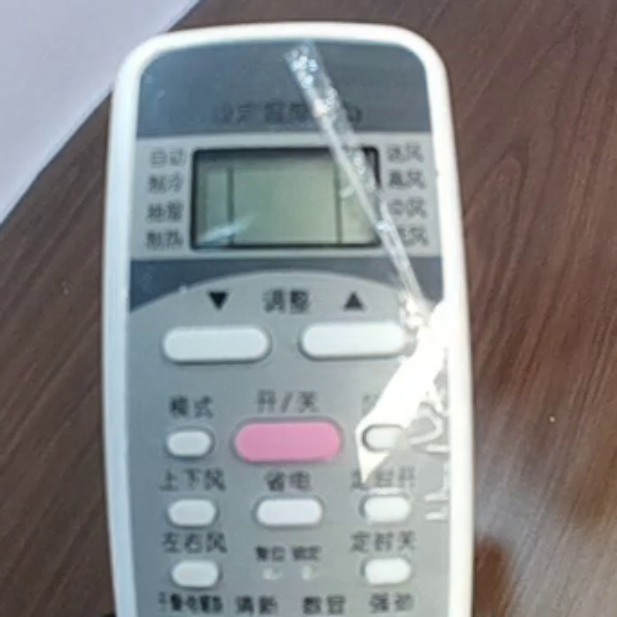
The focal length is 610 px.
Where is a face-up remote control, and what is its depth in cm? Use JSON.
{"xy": [293, 576], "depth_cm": 7.6}
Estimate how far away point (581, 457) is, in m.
0.276
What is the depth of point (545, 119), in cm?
38.8
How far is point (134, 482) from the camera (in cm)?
7.8
